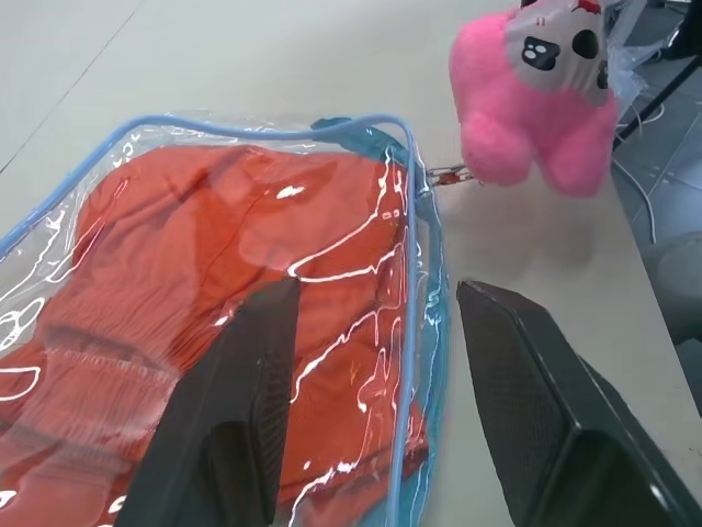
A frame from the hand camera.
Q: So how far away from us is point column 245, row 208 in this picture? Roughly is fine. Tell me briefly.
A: Point column 245, row 208 sits 233 mm from the camera.
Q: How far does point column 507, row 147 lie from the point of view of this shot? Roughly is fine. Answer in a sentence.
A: Point column 507, row 147 lies at roughly 191 mm from the camera.
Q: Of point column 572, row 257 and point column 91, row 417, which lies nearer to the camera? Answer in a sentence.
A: Checking point column 572, row 257 against point column 91, row 417, the one with less depth is point column 91, row 417.
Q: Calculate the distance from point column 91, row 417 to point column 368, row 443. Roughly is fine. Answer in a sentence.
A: The segment joining point column 91, row 417 and point column 368, row 443 has a length of 116 mm.
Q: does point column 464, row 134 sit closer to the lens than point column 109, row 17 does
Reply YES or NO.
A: YES
